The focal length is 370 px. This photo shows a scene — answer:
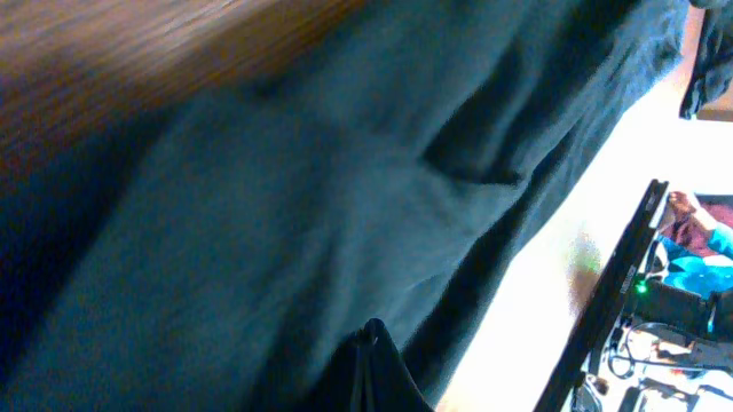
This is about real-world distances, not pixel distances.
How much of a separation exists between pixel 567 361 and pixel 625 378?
0.118 m

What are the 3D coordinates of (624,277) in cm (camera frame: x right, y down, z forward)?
(30.6, 8.4, 43.8)

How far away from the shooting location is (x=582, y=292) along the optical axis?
0.383 m

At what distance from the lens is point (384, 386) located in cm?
6.1

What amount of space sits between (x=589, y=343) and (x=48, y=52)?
47.9 cm

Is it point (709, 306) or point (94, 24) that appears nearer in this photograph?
point (94, 24)

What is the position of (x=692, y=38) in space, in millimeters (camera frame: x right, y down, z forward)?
(409, -212, 463)

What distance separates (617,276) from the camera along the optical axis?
44.2 centimetres

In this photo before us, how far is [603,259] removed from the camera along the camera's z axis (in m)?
0.409

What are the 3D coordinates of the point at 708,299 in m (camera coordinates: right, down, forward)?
(0.373, 0.101, 0.403)

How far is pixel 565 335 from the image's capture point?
377 millimetres

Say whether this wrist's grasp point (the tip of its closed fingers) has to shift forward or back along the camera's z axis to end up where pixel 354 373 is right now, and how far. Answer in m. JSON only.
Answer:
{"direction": "back", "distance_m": 0.030}

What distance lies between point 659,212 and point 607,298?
0.179 metres

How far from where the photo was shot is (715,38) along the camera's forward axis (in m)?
0.501

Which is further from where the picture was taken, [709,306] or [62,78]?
[709,306]

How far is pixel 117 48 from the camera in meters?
0.061

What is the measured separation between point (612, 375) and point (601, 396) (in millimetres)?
27

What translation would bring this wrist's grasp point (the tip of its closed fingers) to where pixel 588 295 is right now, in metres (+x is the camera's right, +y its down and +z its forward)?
(0.244, 0.064, 0.311)

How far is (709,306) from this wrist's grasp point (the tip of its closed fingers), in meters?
0.477

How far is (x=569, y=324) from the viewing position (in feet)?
1.236

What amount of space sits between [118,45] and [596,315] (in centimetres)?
48.8

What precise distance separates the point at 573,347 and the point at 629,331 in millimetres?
87

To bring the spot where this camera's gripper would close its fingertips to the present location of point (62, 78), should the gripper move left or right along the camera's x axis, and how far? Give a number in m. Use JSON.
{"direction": "left", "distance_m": 0.047}

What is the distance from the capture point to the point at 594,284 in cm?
41.5
